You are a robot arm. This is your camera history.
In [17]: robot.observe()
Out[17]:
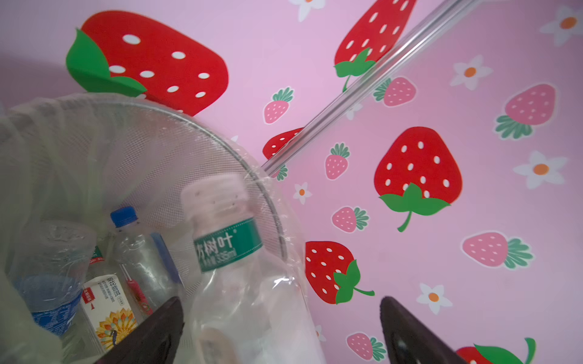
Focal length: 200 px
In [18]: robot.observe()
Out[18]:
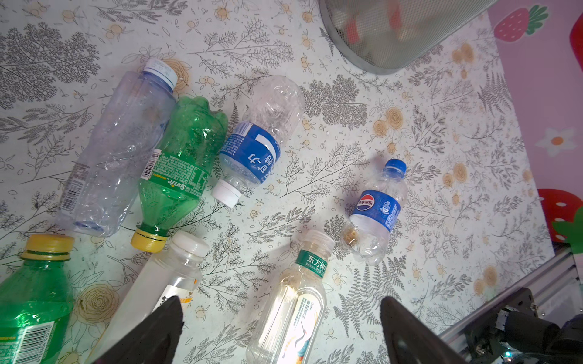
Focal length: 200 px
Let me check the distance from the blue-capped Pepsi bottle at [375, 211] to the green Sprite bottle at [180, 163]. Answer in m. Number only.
0.246
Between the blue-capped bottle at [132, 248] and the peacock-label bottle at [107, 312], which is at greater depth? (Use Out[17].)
blue-capped bottle
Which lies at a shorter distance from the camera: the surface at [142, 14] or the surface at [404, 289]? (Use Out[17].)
surface at [142, 14]
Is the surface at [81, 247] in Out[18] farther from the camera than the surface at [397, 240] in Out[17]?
No
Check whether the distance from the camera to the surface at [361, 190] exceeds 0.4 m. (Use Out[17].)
Yes
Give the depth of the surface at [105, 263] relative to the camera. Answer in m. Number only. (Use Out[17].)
0.302
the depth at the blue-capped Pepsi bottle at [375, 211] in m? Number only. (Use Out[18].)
0.279
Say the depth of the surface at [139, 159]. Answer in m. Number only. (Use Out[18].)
0.205
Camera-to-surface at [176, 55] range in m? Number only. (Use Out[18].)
0.272
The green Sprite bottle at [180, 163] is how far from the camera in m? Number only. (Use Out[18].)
0.204
